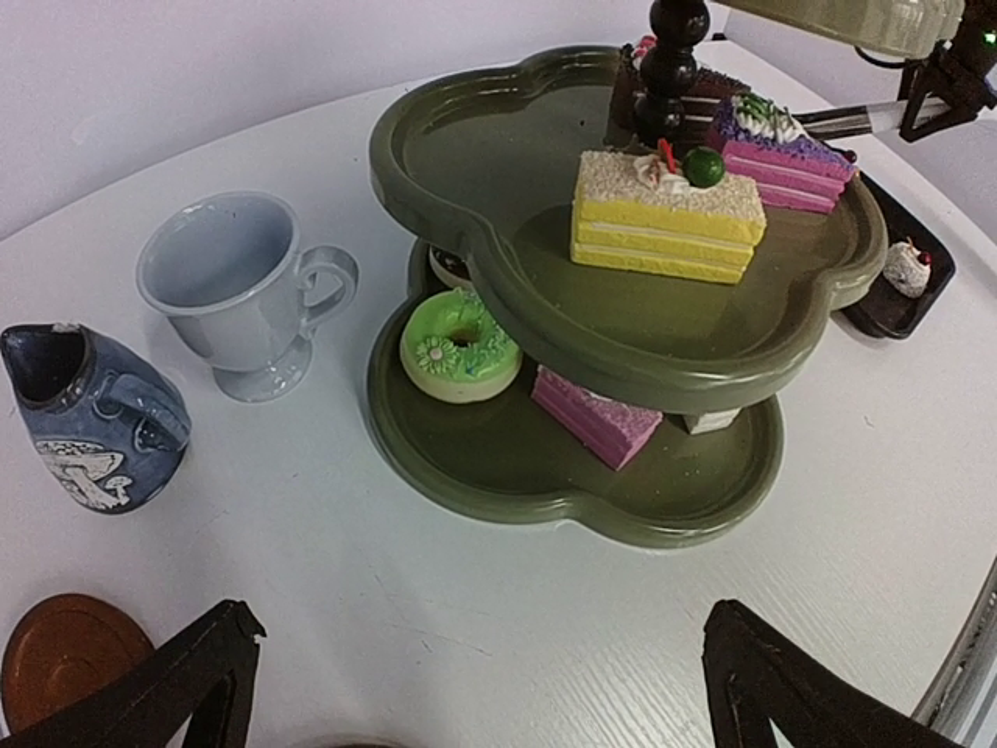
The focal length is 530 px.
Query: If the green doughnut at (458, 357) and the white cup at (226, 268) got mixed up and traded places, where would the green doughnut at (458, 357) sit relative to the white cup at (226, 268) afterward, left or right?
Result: left
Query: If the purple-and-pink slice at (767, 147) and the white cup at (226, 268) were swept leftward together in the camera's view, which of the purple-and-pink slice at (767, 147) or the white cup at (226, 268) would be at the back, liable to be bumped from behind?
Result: the purple-and-pink slice
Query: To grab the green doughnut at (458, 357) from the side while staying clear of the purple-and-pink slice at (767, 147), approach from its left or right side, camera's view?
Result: left
